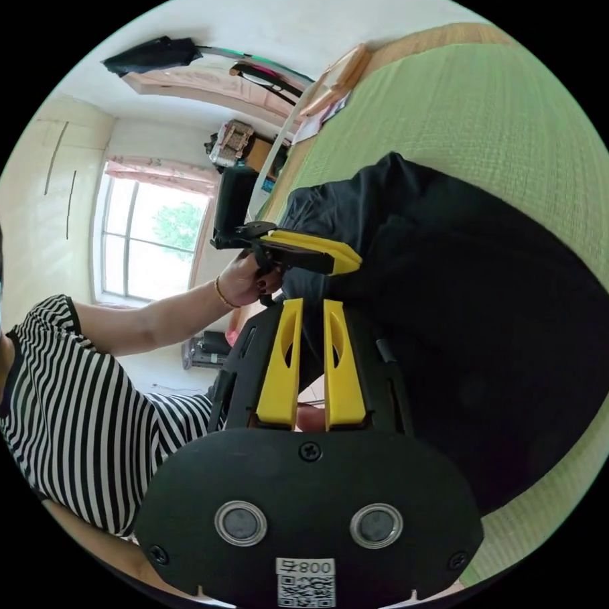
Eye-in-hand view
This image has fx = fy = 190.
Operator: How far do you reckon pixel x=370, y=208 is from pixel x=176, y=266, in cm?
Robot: That's roughly 497.5 cm.
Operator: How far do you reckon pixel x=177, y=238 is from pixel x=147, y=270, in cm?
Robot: That's roughly 117.5 cm.
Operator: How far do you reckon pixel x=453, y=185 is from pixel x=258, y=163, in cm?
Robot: That's roughly 339.7 cm.
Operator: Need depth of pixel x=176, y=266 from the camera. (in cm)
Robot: I'd say 401.1 cm.
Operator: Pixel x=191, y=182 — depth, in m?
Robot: Somewhere near 3.029 m.
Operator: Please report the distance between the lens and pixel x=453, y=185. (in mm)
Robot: Roughly 194 mm from the viewpoint.
